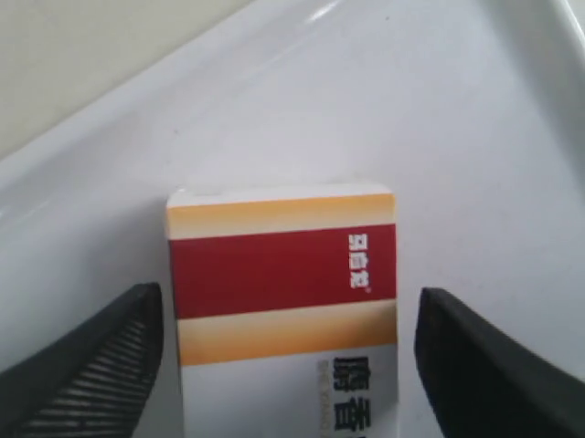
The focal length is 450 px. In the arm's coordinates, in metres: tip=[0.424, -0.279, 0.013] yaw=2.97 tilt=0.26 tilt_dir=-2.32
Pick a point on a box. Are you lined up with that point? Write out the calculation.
Box: at (285, 269)
Where the gripper would land: (297, 318)
Error right in the picture ≈ -0.004 m
Error up in the picture ≈ 0.015 m
Picture right, in the arm's axes = (cos(yaw), sin(yaw)) = (cos(2.97), sin(2.97)) = (-0.985, 0.171)
Picture up, in the arm's axes = (-sin(yaw), cos(yaw)) = (-0.171, -0.985)
Move = error right × picture right + error up × picture up = -0.004 × (-0.985, 0.171) + 0.015 × (-0.171, -0.985) = (0.001, -0.015) m
Target = tip + move = (0.424, -0.279) + (0.001, -0.015) = (0.425, -0.294) m
Distance to move = √(0.001² + (-0.015)²) = 0.015 m
Lined up (within 0.02 m)? 0.015 < 0.02, so yes
